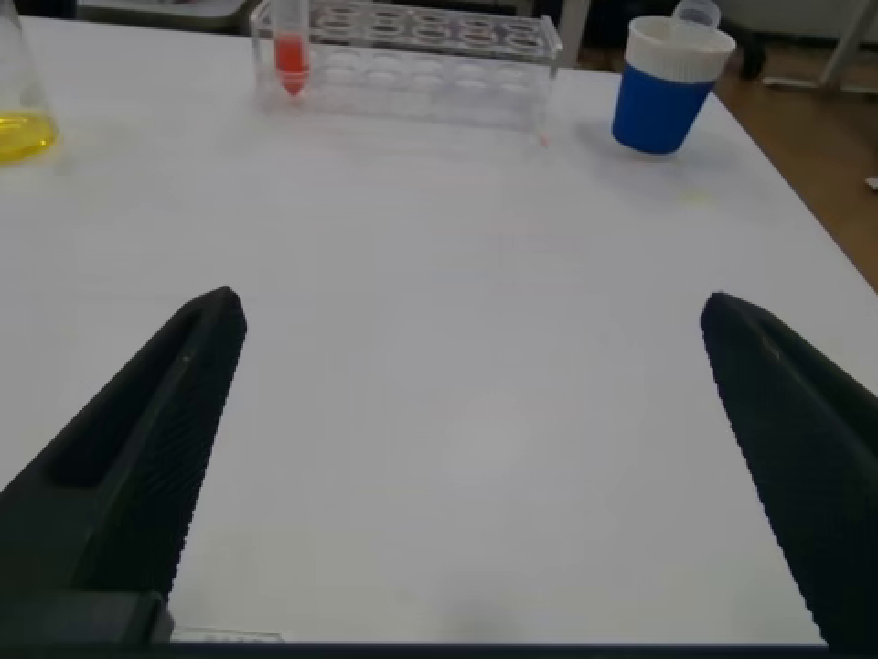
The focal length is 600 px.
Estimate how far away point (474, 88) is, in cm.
48.4
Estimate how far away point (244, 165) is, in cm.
43.5
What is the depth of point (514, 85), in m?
0.483
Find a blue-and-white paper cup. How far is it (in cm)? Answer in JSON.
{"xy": [672, 72], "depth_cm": 43.2}
